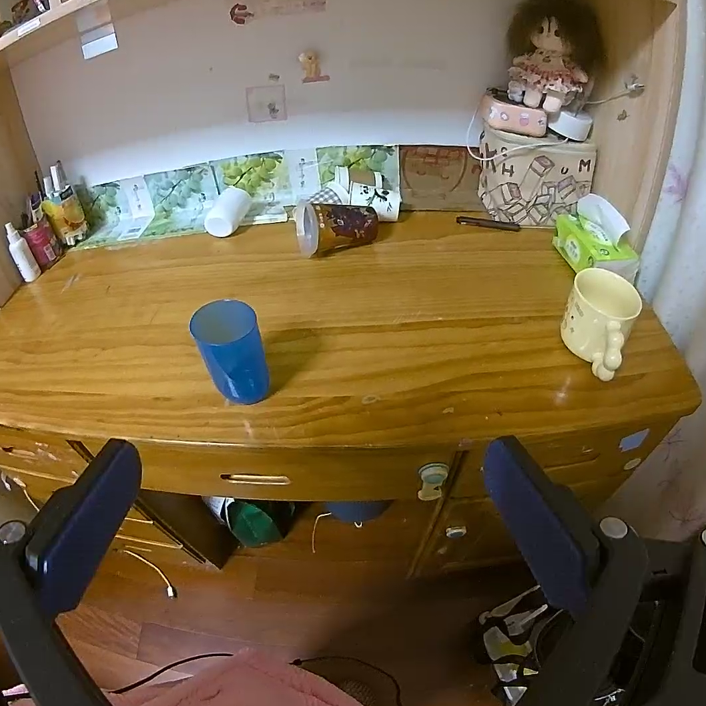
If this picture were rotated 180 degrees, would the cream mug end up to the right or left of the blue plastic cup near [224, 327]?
left

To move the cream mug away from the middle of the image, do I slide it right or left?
right

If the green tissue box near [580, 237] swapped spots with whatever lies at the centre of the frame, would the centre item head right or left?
right

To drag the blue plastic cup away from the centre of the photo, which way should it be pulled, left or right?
left

